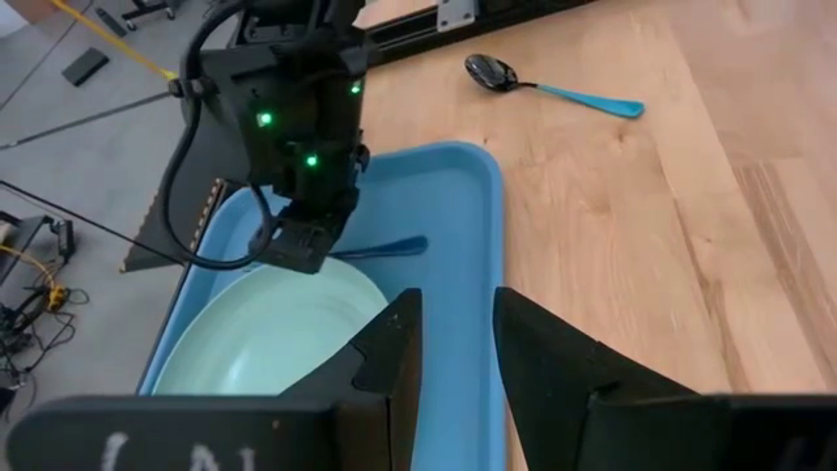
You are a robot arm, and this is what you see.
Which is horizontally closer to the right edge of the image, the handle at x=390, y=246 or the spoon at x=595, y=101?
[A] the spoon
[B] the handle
A
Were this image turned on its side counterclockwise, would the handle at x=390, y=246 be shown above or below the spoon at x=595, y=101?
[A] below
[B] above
A
